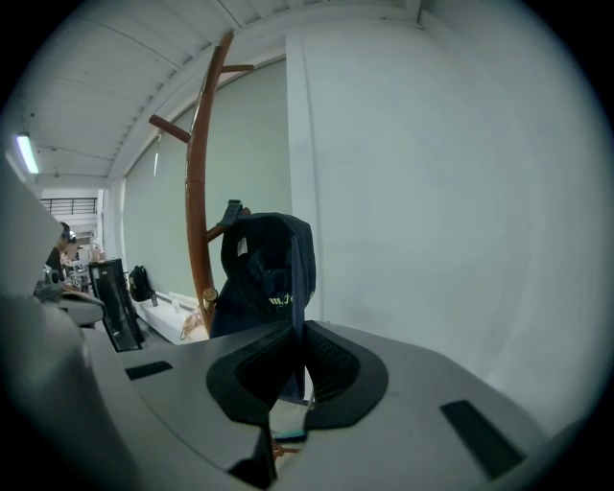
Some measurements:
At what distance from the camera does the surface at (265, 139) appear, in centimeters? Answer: The surface at (265, 139) sits about 74.4 centimeters away.
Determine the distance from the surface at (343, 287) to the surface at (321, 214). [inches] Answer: Roughly 11.4 inches in a straight line.
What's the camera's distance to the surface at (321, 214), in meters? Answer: 0.528 meters.
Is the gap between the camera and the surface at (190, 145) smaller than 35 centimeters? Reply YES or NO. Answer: YES
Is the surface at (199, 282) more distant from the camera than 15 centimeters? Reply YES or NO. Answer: YES
